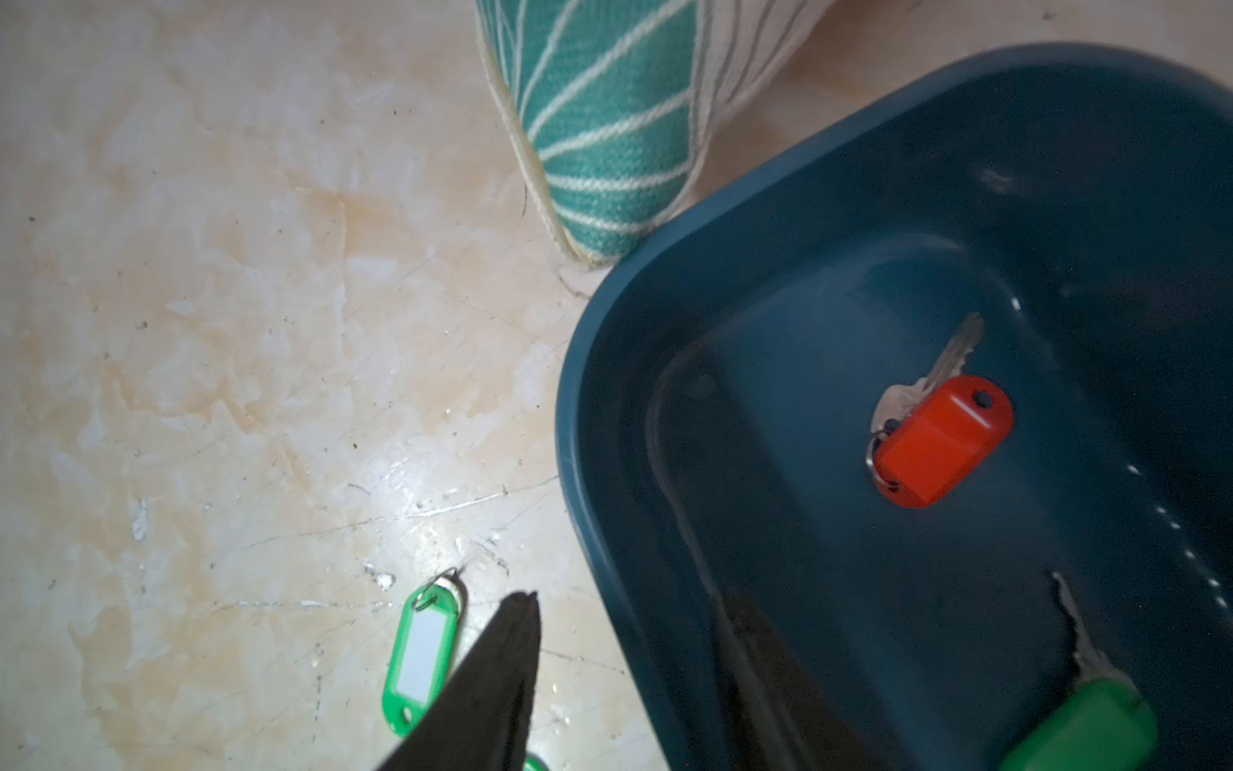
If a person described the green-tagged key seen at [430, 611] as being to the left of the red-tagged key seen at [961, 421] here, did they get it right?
Yes
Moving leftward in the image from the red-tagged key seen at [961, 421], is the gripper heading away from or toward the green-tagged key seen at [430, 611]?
Toward
